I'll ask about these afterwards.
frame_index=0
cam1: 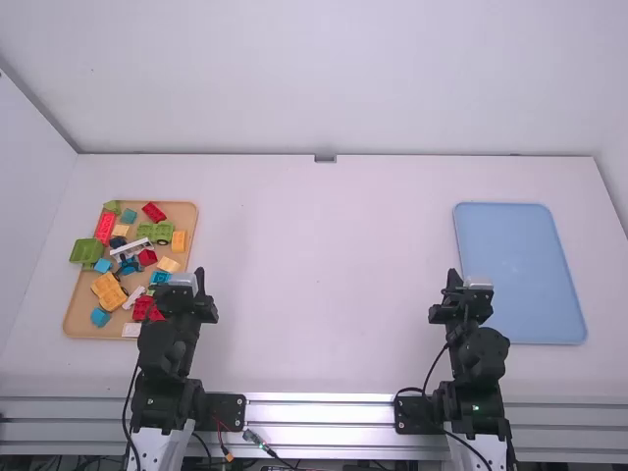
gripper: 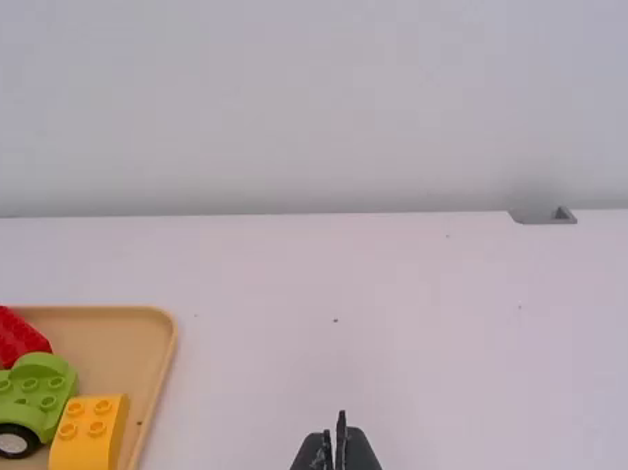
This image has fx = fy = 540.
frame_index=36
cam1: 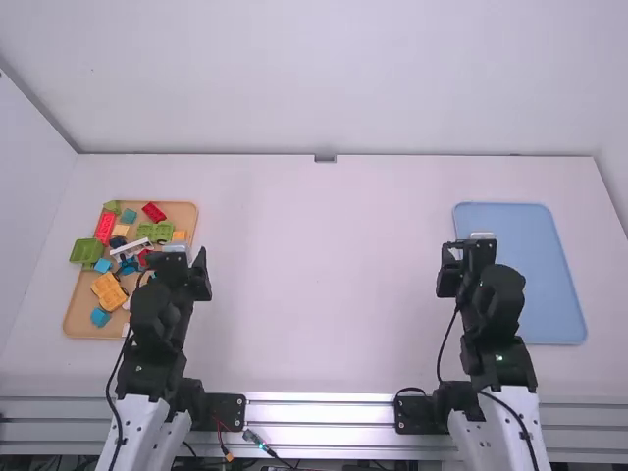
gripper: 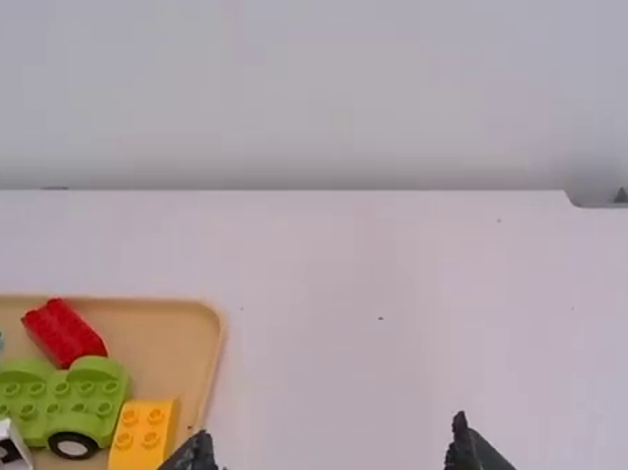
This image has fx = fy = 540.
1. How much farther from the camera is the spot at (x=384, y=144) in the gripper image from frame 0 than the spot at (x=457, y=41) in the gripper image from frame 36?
7.5 cm
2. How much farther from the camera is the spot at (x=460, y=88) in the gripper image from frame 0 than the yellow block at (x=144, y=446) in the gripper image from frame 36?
23.1 cm
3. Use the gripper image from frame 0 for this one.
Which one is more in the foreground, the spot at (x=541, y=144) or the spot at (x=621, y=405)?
the spot at (x=621, y=405)
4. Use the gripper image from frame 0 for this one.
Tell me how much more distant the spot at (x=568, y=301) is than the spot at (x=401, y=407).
9.7 cm
